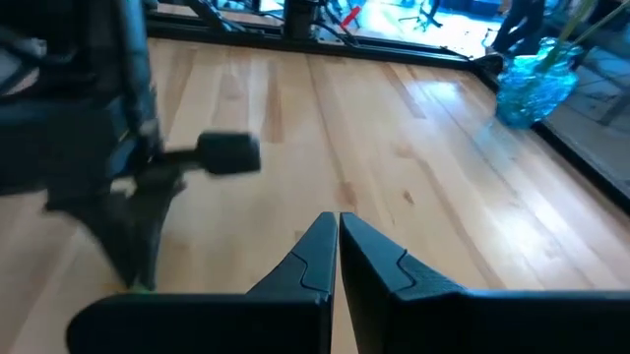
distance from camera to the spot at x=594, y=121? In meters, please. Answer: 2.611 meters
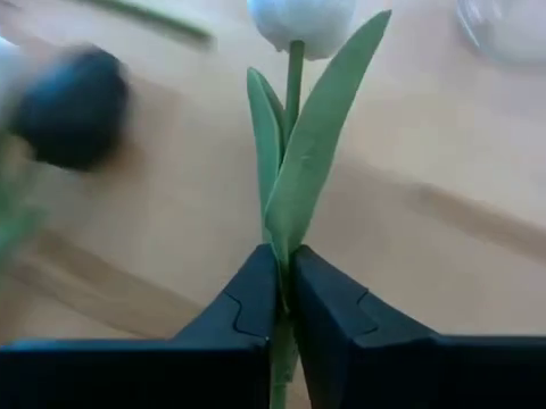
distance from camera to the spot at x=220, y=114? In meters, please. Answer: 0.154 meters
